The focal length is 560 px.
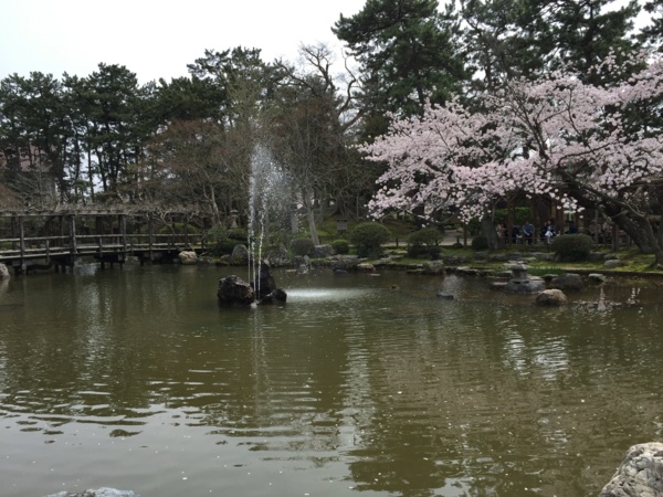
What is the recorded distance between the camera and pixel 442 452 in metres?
5.29

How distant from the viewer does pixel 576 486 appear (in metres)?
4.55

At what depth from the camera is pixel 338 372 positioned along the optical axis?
8156 millimetres

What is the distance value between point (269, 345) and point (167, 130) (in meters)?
30.4

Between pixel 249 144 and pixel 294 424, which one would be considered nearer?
pixel 294 424

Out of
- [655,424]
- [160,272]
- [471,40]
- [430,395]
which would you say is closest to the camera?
[655,424]

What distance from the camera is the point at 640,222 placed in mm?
21656

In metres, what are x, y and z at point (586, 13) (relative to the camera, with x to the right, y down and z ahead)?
(11.49, -10.59, 25.25)

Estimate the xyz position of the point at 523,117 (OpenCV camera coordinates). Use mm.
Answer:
(5478, -3742, 16000)

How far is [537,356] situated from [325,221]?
34.4m

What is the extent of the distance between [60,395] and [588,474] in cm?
629

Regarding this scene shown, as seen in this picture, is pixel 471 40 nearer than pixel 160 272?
No

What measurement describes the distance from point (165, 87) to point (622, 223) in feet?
116

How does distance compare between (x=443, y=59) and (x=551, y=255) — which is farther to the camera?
(x=443, y=59)

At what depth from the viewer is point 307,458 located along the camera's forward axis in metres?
5.23

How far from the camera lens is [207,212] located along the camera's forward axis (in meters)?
35.8

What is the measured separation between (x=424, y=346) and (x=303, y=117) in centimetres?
2476

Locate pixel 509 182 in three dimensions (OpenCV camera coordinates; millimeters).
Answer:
(5378, -1982, 16875)

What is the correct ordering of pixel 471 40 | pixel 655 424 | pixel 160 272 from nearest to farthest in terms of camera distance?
pixel 655 424
pixel 160 272
pixel 471 40

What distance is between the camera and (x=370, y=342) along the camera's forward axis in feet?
33.1

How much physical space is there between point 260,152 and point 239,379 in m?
25.5

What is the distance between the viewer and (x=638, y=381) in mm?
7355

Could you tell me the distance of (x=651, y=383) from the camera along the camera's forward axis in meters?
7.25
